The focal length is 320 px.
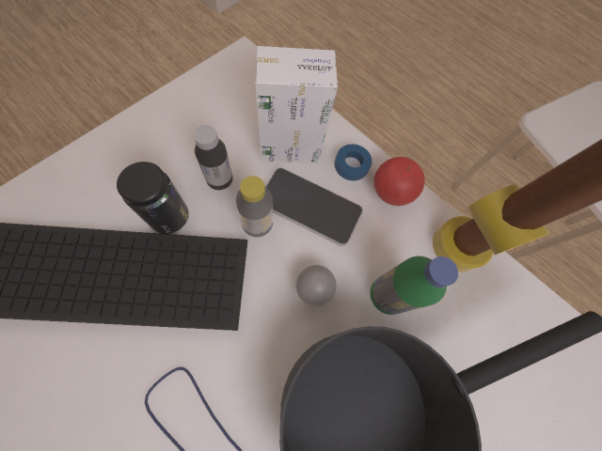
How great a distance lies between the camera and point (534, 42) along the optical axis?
1847 mm

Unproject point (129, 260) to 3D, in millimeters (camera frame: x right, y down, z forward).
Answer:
(-243, 50, 447)

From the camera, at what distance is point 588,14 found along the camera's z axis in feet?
6.497

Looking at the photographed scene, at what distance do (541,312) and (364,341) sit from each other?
0.927 ft

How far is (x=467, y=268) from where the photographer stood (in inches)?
18.50

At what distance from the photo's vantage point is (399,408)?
418 mm

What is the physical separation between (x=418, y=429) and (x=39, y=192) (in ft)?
2.109

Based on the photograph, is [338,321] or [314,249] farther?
[314,249]

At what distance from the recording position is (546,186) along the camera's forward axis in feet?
1.055

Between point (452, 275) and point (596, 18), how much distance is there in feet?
8.929

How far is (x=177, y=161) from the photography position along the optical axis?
0.525 m

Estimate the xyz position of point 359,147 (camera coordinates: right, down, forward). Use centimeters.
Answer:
(10.0, -13.3, 54.0)

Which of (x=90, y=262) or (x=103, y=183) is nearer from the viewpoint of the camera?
(x=90, y=262)

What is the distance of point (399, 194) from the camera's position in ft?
1.556

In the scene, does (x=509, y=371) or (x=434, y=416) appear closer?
(x=509, y=371)

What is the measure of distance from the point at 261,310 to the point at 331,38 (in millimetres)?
1725

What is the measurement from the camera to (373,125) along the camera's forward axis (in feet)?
5.057
